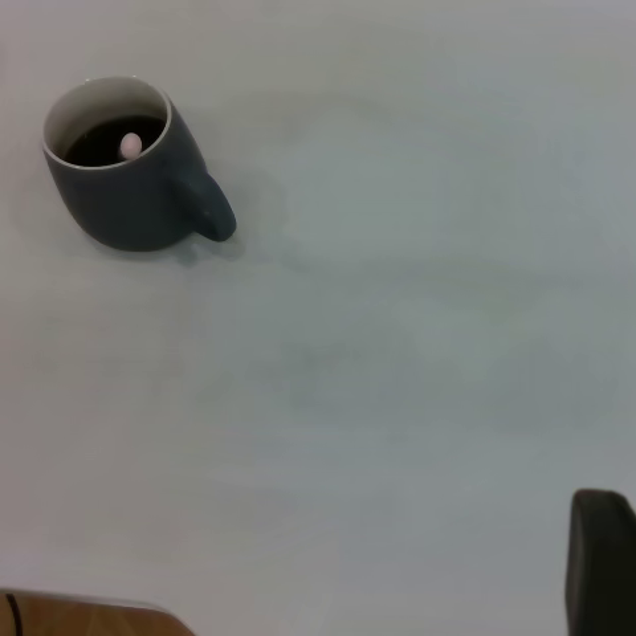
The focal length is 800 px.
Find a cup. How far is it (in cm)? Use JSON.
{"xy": [139, 204], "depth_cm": 53.7}
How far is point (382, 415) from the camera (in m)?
0.524
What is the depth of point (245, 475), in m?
0.503
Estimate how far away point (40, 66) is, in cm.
66.3
